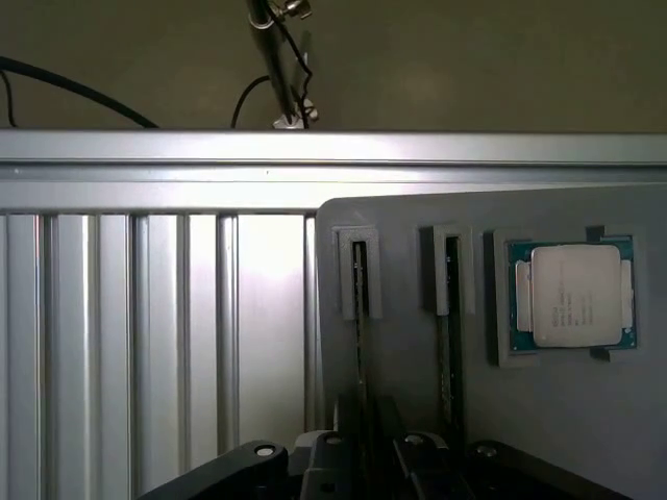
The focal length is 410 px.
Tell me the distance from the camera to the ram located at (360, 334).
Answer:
about 6.5 in
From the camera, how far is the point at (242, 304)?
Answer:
about 7.3 in
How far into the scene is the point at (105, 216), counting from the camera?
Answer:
about 7.2 in
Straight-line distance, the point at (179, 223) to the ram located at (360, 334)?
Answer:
about 3.7 in
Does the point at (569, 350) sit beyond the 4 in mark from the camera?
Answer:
yes
